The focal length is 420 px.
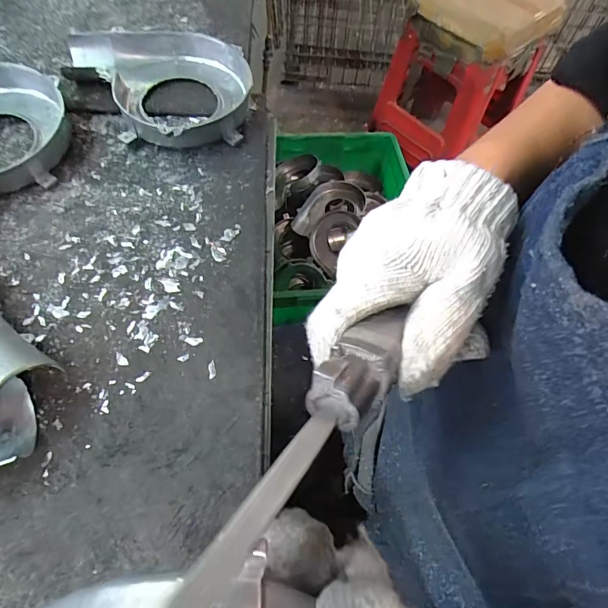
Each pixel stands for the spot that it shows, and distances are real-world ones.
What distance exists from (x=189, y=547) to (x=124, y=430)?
0.09 meters

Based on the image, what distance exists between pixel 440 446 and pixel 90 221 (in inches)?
13.46

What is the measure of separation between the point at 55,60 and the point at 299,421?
47.7 centimetres

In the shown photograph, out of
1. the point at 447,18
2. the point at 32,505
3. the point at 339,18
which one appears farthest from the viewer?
the point at 339,18

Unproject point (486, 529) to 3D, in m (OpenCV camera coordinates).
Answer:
(0.087, 0.108, 0.202)

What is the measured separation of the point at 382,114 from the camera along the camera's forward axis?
4.122 ft

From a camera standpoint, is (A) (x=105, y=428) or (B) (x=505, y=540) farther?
(A) (x=105, y=428)

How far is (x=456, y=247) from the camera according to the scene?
199mm

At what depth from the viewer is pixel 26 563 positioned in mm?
249

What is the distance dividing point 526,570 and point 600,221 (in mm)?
151

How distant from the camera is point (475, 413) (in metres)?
0.24

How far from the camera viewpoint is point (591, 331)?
0.14 metres

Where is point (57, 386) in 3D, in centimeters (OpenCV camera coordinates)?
(-17.7, 6.0, 30.3)

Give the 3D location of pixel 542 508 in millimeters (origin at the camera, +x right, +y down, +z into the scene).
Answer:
(98, 84, 173)

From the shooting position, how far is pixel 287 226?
3.650ft

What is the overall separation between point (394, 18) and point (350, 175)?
44.9 centimetres

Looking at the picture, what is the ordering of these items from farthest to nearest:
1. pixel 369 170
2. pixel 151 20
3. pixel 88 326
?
pixel 369 170 > pixel 151 20 > pixel 88 326

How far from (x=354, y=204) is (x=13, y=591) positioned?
3.308ft

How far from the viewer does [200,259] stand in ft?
1.21

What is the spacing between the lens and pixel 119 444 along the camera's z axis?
286 mm

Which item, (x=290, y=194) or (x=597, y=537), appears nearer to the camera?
(x=597, y=537)

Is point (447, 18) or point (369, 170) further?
point (369, 170)

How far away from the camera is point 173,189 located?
40.6 cm
